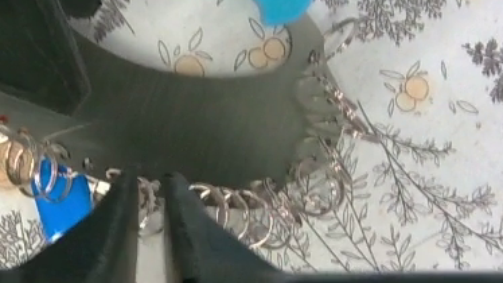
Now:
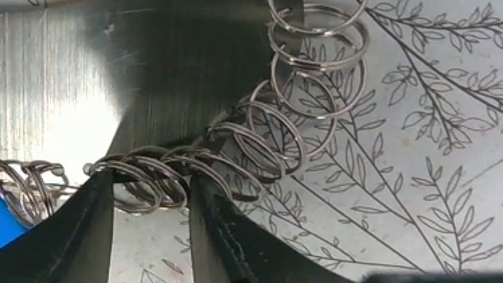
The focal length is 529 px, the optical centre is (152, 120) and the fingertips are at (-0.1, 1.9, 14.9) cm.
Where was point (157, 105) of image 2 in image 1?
[241, 156]
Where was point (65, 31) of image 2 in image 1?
[191, 93]
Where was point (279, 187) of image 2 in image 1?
[296, 228]
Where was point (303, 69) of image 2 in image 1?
[330, 152]
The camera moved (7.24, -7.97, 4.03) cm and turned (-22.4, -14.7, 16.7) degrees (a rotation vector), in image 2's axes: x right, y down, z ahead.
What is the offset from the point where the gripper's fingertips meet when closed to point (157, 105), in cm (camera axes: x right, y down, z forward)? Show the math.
Same point in image 1: (241, 156)
Lens distortion: small
With the camera's turn undone = (241, 156) rotated by (22.4, 14.7, -16.7) degrees = (376, -116)
Shift in y = -116 - 105 = -221 px
Pixels from centre = -116 - 120 = -236 px
Depth = (focal length * move down - pixels from centre * move ahead) / shift = (529 * (-7.97) - (-236) * 4.03) / (-221) = (-4216.13 - (-951.08)) / (-221) = -3265.05 / (-221) = 14.8 cm
Right of the camera = (x - centre x) * depth / focal length = (157 - 152) * 14.8 / 529 = 0.1 cm
Down from the camera = (y - centre y) * depth / focal length = (105 - 120) * 14.8 / 529 = -0.4 cm
Offset = (right, down, depth) - fingertips = (0.1, -0.4, 14.8) - (-0.1, 1.9, 14.9) = (0.2, -2.3, -0.1) cm
Is that point where the fingertips would close? no
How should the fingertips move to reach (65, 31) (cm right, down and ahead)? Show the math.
Same point in image 1: (191, 93)
Lens distortion: small
With the camera's turn undone = (191, 93) rotated by (22.4, 14.7, -16.7) degrees = (301, -171)
Shift in x = 301 - 65 = 236 px
Pixels from centre = 301 - 152 = 149 px
Depth = (focal length * move right - pixels from centre * move ahead) / shift = (529 * 7.24 - 149 * 4.03) / 236 = (3829.96 - 600.47) / 236 = 3229.49 / 236 = 13.7 cm
Right of the camera = (x - centre x) * depth / focal length = (65 - 152) * 13.7 / 529 = -2.3 cm
Down from the camera = (y - centre y) * depth / focal length = (31 - 120) * 13.7 / 529 = -2.3 cm
Offset = (right, down, depth) - fingertips = (-2.3, -2.3, 13.7) - (-0.1, 1.9, 14.9) = (-2.2, -4.2, -1.2) cm
Is that point where the fingertips would close? no
